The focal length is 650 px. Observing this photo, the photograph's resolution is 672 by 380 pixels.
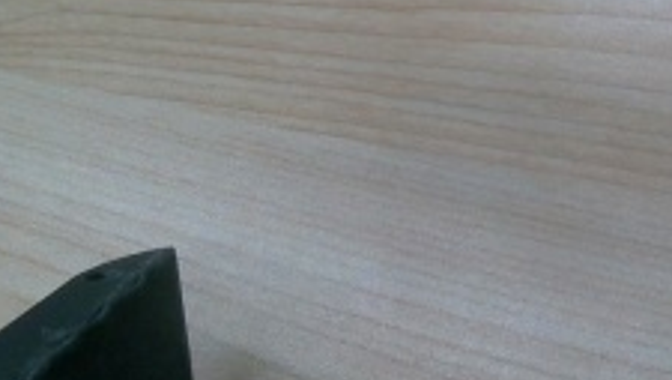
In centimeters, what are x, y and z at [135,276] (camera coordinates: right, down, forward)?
(-2.3, 1.1, 8.2)

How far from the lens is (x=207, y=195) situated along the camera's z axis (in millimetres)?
125

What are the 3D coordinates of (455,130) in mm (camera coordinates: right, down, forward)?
(23, -11, 122)

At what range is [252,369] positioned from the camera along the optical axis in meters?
0.107

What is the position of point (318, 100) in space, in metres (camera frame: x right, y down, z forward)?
(-0.003, -0.017, 0.131)

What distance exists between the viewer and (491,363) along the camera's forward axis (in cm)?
9.9

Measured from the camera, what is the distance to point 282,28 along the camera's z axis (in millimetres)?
142

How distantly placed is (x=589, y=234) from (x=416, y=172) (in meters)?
0.033

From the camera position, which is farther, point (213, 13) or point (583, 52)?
point (213, 13)

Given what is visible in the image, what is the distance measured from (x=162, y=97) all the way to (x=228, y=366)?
0.059 m

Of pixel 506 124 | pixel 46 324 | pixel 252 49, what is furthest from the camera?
pixel 252 49

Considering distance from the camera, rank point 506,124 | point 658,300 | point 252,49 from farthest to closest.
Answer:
1. point 252,49
2. point 506,124
3. point 658,300

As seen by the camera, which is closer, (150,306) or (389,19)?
(150,306)

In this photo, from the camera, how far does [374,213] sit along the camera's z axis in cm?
11.6

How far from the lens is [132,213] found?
0.126 m

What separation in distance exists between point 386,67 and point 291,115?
0.021 meters

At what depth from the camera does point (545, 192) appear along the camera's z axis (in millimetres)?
111

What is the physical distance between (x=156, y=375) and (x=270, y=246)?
1.48 inches

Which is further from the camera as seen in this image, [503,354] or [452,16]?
[452,16]

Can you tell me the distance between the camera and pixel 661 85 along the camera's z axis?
4.64 inches

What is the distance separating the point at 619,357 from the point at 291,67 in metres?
0.084

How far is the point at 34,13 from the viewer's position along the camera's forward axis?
157 mm

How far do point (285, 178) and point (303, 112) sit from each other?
15 mm
